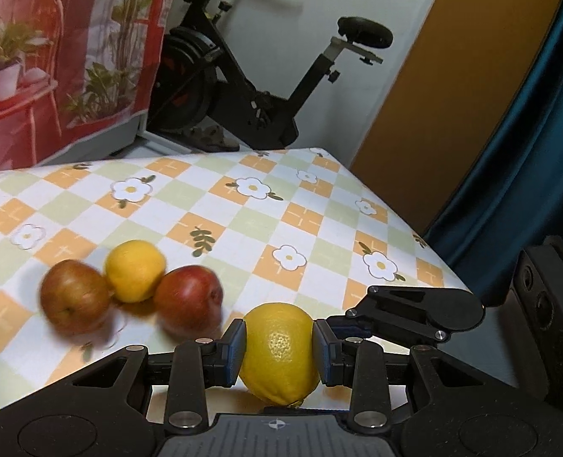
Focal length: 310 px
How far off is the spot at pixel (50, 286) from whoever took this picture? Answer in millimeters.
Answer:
194
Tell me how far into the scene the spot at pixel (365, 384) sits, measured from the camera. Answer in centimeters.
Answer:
7.2
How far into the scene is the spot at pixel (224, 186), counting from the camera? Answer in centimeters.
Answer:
45.8
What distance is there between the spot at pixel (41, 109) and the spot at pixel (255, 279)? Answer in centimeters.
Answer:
84.4
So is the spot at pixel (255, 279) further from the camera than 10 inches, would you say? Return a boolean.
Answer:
True
